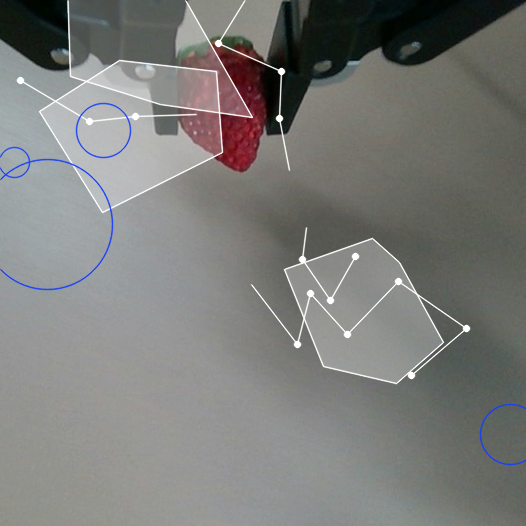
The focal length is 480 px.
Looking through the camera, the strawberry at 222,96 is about 13.1 centimetres away.
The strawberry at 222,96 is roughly 2.6 centimetres across.
